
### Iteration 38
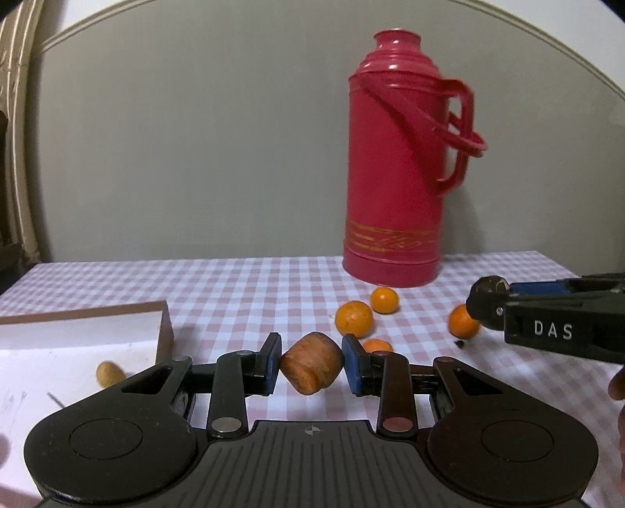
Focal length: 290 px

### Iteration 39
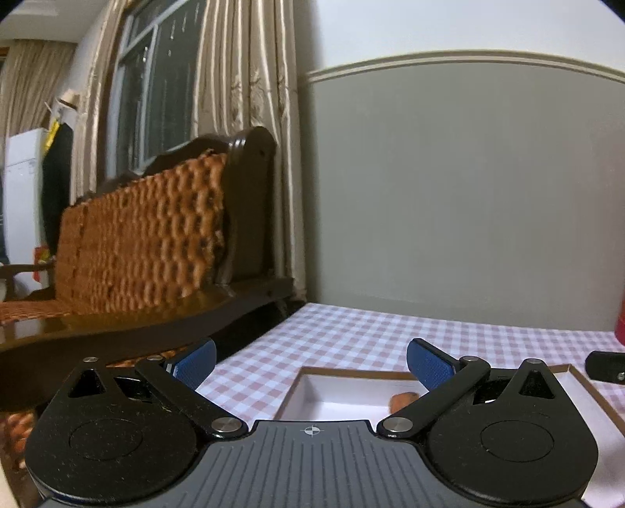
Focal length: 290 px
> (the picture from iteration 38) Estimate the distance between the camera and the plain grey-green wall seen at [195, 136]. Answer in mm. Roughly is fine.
441 mm

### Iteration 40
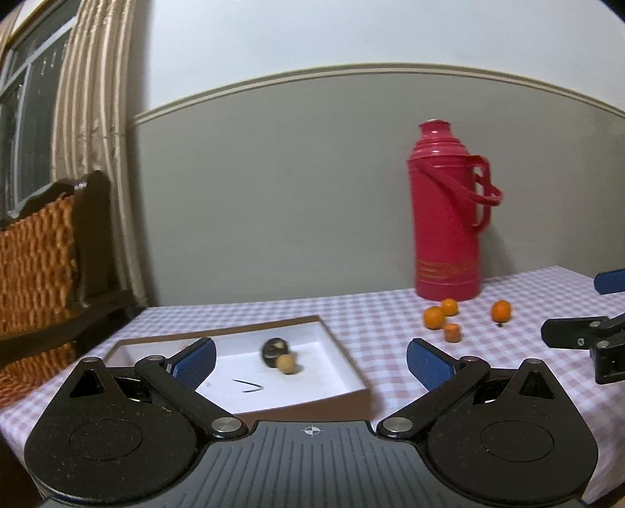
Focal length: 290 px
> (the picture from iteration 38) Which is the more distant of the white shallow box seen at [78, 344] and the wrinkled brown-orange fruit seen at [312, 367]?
the white shallow box
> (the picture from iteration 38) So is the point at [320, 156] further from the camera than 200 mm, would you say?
yes
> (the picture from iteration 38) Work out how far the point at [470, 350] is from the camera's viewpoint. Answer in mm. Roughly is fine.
256 mm
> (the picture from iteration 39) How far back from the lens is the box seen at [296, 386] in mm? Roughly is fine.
274 mm
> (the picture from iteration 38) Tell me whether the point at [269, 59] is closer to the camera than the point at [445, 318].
no
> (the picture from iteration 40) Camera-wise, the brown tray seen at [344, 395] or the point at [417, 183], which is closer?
the brown tray seen at [344, 395]
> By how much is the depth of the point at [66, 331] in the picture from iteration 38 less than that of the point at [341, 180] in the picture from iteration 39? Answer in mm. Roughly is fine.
400 mm
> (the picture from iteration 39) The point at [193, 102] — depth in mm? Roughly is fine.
684 mm
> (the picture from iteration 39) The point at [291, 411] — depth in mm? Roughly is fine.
251 mm
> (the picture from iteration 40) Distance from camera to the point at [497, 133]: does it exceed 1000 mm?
no
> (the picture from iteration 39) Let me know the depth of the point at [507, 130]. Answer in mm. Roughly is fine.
424 mm
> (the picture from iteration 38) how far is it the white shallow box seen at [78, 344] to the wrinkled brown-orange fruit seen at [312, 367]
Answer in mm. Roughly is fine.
273 mm
